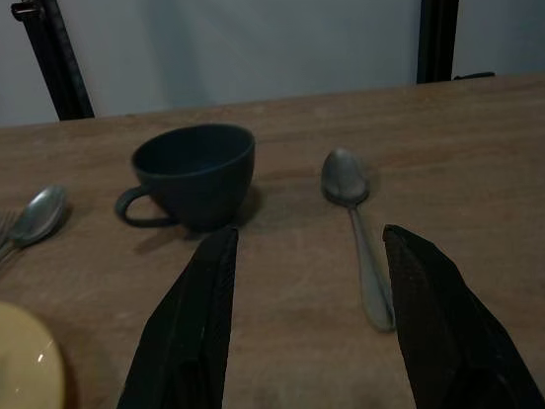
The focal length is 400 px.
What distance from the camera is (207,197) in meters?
0.275

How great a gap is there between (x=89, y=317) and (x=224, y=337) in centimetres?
19.9

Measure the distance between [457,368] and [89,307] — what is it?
0.245 m

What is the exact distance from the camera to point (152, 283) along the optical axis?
275 mm

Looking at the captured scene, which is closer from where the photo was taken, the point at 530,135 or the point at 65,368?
the point at 65,368

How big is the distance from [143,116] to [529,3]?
82.1 cm

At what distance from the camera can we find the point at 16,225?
13.00 inches

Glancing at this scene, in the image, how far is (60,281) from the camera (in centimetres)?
28.8

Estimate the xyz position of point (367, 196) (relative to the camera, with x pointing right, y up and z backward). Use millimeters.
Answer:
(80, 8, -337)

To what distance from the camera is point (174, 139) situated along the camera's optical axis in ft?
1.065

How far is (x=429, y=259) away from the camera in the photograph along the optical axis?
0.088 metres

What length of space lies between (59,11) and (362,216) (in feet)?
2.695

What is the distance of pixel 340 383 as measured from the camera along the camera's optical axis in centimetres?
19.4

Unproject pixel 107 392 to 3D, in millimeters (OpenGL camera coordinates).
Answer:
(-81, -92, -198)

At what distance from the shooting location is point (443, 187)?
34.4 centimetres

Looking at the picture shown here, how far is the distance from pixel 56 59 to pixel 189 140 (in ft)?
2.274

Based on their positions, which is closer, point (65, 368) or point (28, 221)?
point (65, 368)

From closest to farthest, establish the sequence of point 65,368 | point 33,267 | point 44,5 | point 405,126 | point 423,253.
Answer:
1. point 423,253
2. point 65,368
3. point 33,267
4. point 405,126
5. point 44,5

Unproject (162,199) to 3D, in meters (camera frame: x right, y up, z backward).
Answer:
(-0.078, 0.004, -0.281)

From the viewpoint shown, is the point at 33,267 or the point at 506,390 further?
the point at 33,267

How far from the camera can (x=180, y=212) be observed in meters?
0.287

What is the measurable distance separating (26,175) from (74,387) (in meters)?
0.345

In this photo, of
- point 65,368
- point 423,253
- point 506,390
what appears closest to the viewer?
point 506,390
